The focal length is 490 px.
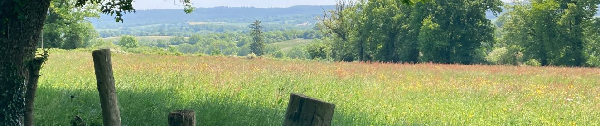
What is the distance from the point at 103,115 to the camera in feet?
13.0

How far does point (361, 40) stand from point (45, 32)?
33.3 m

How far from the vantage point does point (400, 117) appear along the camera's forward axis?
821 cm

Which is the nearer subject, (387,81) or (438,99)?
(438,99)

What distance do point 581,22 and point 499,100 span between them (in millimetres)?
34431

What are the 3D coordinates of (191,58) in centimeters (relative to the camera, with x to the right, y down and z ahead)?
(-606, -28, 2760)

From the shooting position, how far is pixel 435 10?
48.5 m

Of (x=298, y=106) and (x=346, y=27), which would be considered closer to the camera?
(x=298, y=106)

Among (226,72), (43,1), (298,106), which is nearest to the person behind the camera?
(298,106)

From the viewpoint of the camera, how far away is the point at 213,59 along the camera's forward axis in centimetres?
2545

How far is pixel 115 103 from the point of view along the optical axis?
13.1ft

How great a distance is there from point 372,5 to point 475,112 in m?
48.2

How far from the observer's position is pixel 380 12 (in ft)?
178

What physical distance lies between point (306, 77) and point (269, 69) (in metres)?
2.67

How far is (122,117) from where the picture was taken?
22.4 ft

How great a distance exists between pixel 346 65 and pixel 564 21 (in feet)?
86.6

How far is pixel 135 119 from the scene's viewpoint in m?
6.80

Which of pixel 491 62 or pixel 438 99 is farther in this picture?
pixel 491 62

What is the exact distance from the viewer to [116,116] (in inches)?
157

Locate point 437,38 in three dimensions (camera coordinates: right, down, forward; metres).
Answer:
(13.07, -2.33, 46.99)

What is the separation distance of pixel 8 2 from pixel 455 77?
15834mm

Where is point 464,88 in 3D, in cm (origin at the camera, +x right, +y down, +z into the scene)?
(426, 67, 1285)

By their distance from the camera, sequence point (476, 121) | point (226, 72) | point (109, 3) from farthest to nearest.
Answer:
point (226, 72)
point (476, 121)
point (109, 3)
